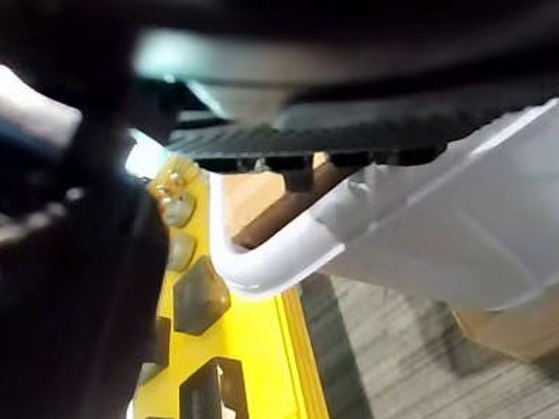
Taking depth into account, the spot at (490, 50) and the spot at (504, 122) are 136 millimeters apart.
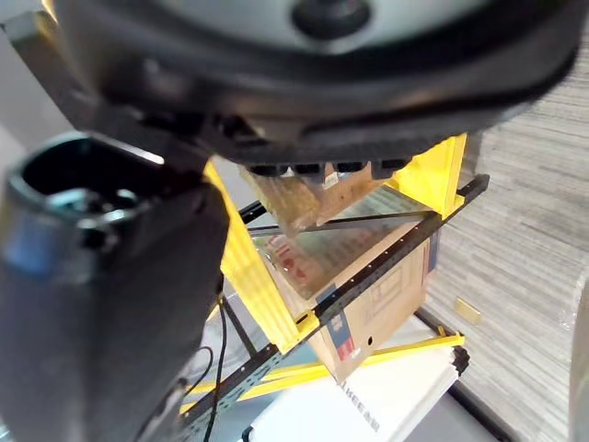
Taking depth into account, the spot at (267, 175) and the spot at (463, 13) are 67 millimeters apart.
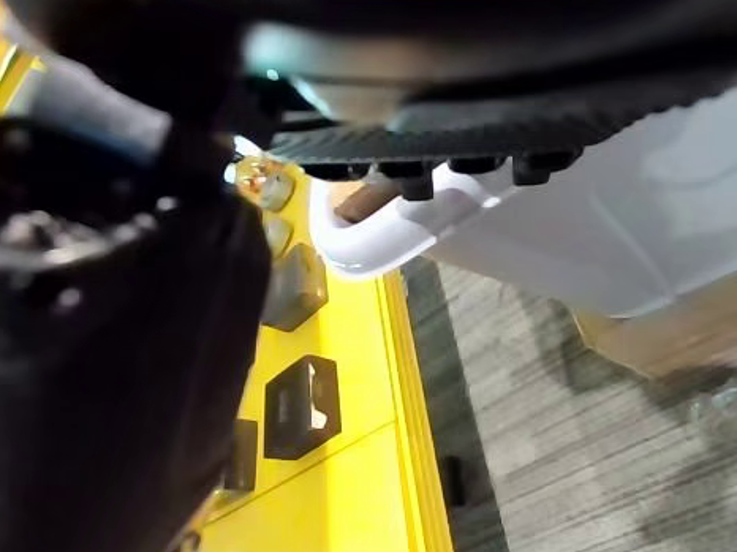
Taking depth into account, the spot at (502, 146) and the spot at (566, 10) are 26 millimeters apart.
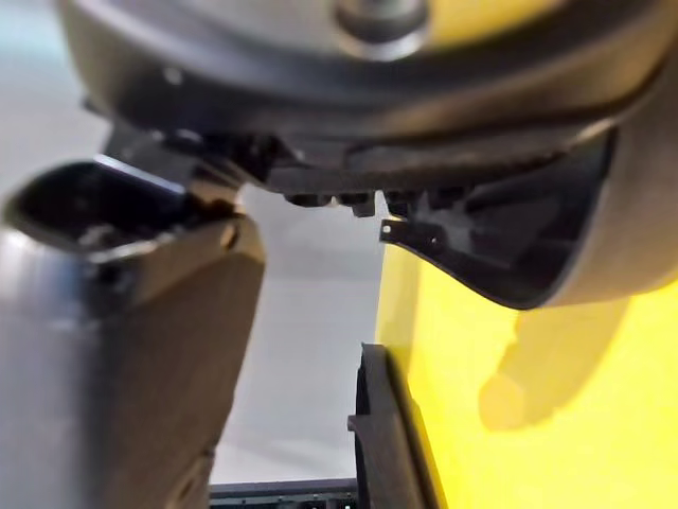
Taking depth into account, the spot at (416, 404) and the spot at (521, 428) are 132 millimeters apart.
